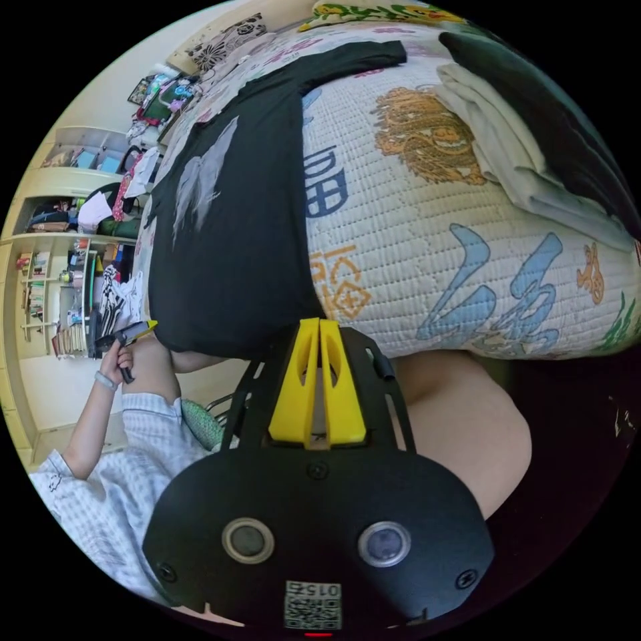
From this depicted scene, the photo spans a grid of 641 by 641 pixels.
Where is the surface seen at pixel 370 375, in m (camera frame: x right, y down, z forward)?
(0.021, 0.022, 0.079)

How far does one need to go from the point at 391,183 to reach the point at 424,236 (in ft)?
0.160

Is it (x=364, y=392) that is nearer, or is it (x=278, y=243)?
(x=364, y=392)

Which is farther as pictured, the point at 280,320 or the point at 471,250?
the point at 280,320

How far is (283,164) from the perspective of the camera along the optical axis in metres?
0.153

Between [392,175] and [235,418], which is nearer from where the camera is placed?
[235,418]

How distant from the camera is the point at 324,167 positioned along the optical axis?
0.437 ft

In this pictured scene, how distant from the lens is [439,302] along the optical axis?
0.110 m

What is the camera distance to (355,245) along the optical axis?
0.128 m

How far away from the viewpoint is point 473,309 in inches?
3.92

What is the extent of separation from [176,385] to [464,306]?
0.595 meters

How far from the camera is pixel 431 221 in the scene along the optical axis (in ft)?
0.329

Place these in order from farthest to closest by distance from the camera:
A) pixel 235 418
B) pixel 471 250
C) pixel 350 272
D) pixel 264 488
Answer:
pixel 350 272, pixel 471 250, pixel 235 418, pixel 264 488

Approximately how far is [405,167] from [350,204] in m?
0.053

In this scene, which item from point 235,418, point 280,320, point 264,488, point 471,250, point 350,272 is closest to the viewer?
point 264,488

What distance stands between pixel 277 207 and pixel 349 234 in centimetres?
8.5

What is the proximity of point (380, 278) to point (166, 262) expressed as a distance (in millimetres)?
414

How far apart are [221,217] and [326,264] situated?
17.4cm

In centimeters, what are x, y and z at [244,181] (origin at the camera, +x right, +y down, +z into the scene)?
(-9.6, -17.7, 18.0)

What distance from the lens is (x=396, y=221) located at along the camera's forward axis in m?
0.111

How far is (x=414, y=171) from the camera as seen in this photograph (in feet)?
0.328

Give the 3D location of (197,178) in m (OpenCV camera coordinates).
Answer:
(-0.235, -0.276, 0.243)

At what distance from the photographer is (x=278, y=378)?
0.078 meters
